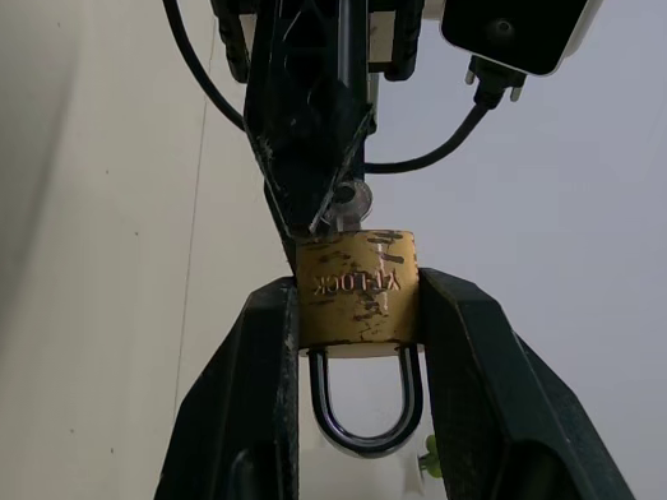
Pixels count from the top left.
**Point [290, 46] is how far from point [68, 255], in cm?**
~20.6 cm

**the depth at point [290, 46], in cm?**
~9.4 cm

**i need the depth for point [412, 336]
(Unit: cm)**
~9.3 cm

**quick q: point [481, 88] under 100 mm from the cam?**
nope

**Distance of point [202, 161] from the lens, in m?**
~0.427 m

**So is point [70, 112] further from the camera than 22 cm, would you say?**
yep

